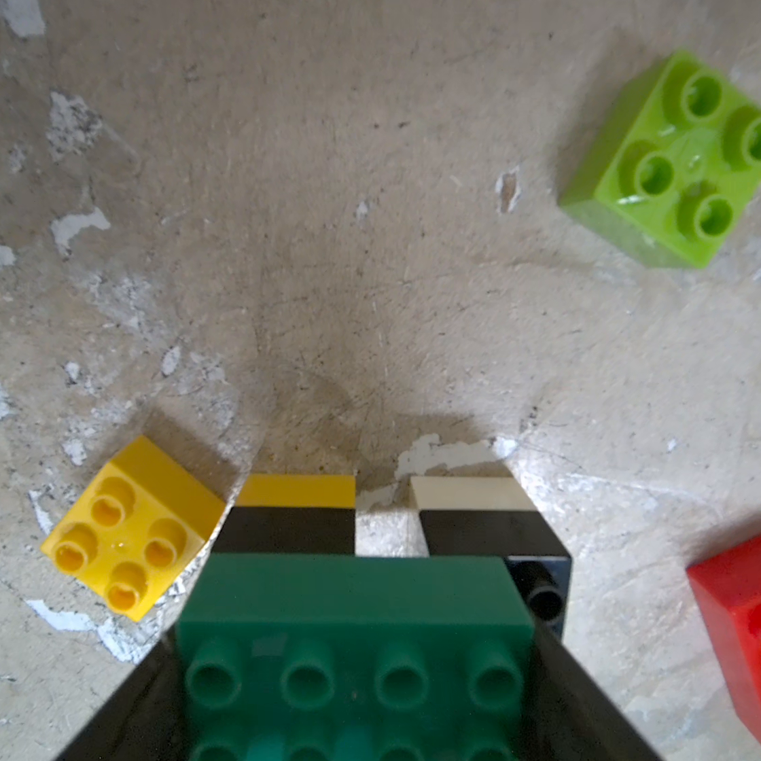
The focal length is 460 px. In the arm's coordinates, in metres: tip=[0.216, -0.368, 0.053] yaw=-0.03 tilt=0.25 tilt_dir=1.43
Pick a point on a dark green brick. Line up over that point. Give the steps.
Dark green brick: pixel (349, 664)
Spot straight below the gripper: (362, 645)
Offset right in the image ≈ -0.003 m
Offset up in the image ≈ 0.011 m, ignoring height (the point only appears below the landing spot because of the viewpoint)
Image right, in the arm's axes = (cos(yaw), sin(yaw)) = (cos(-0.03), sin(-0.03)) = (1.000, -0.030)
Image up, in the arm's axes = (-sin(yaw), cos(yaw)) = (0.030, 1.000)
Move = offset right × image right + offset up × image up = -0.003 × (1.000, -0.030) + 0.011 × (0.030, 1.000) = (-0.003, 0.011) m
Goal = tip + move = (0.216, -0.368) + (-0.003, 0.011) = (0.213, -0.357) m
Distance to move = √((-0.003)² + 0.011²) = 0.011 m
Already lined up (within 0.02 m)? 0.011 < 0.02, so yes
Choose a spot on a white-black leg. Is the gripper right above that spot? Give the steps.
White-black leg: pixel (484, 535)
Spot straight below the gripper: (362, 645)
Offset right in the image ≈ 0.029 m
Offset up in the image ≈ 0.014 m
Image right, in the arm's axes = (cos(yaw), sin(yaw)) = (cos(-0.03), sin(-0.03)) = (1.000, -0.030)
Image up, in the arm's axes = (-sin(yaw), cos(yaw)) = (0.030, 1.000)
Move = offset right × image right + offset up × image up = 0.029 × (1.000, -0.030) + 0.014 × (0.030, 1.000) = (0.029, 0.013) m
Goal = tip + move = (0.216, -0.368) + (0.029, 0.013) = (0.245, -0.355) m
Distance to move = √(0.029² + 0.013²) = 0.032 m
Lined up (within 0.02 m)? 0.032 ≥ 0.02, so no
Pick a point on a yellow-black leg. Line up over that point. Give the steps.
Yellow-black leg: pixel (290, 525)
Spot straight below the gripper: (362, 645)
Offset right in the image ≈ -0.016 m
Offset up in the image ≈ 0.016 m
Image right, in the arm's axes = (cos(yaw), sin(yaw)) = (cos(-0.03), sin(-0.03)) = (1.000, -0.030)
Image up, in the arm's axes = (-sin(yaw), cos(yaw)) = (0.030, 1.000)
Move = offset right × image right + offset up × image up = -0.016 × (1.000, -0.030) + 0.016 × (0.030, 1.000) = (-0.016, 0.016) m
Goal = tip + move = (0.216, -0.368) + (-0.016, 0.016) = (0.200, -0.352) m
Distance to move = √((-0.016)² + 0.016²) = 0.023 m
Already lined up (within 0.02 m)? 0.023 ≥ 0.02, so no
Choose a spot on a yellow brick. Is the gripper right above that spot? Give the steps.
Yellow brick: pixel (131, 525)
Spot straight below the gripper: (362, 645)
Offset right in the image ≈ -0.059 m
Offset up in the image ≈ 0.011 m
Image right, in the arm's axes = (cos(yaw), sin(yaw)) = (cos(-0.03), sin(-0.03)) = (1.000, -0.030)
Image up, in the arm's axes = (-sin(yaw), cos(yaw)) = (0.030, 1.000)
Move = offset right × image right + offset up × image up = -0.059 × (1.000, -0.030) + 0.011 × (0.030, 1.000) = (-0.059, 0.013) m
Goal = tip + move = (0.216, -0.368) + (-0.059, 0.013) = (0.157, -0.355) m
Distance to move = √((-0.059)² + 0.013²) = 0.060 m
Lined up (within 0.02 m)? 0.060 ≥ 0.02, so no
